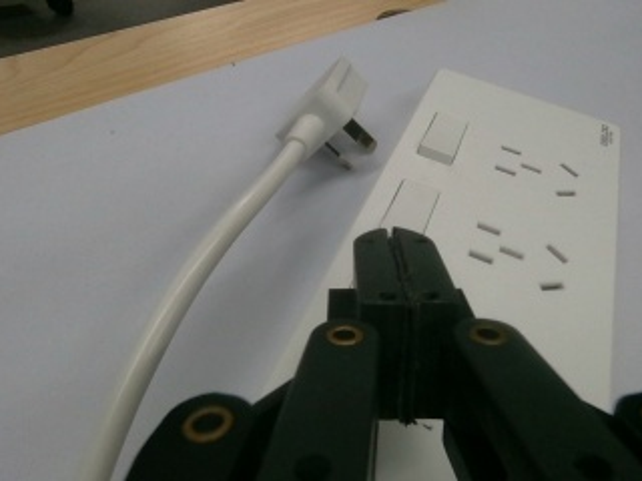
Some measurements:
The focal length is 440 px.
Prompt: Of the point at <338, 373> and the strip at <522, 231>, which has the smaller depth?
Response: the point at <338, 373>

Prompt: Give me the range from the camera to the point at <482, 411>. Give it in m.
Response: 0.061m

Prompt: What's the depth of the point at <293, 385> in this frame, in m?
Response: 0.061m

Prompt: From where this photo was taken, how far away is the loose plug at <338, 99>, in m?
Response: 0.162m

Prompt: how far away is the point at <470, 331> from the camera in this shot
Give it in m.
Response: 0.072m

Prompt: Find the depth of the point at <606, 143>. Give it in m.
Response: 0.175m

Prompt: How far off is the point at <474, 43> from whoever took this picture, in m?
Response: 0.262m

Prompt: Depth of the point at <370, 319> from the viewer, in m?
Response: 0.079m

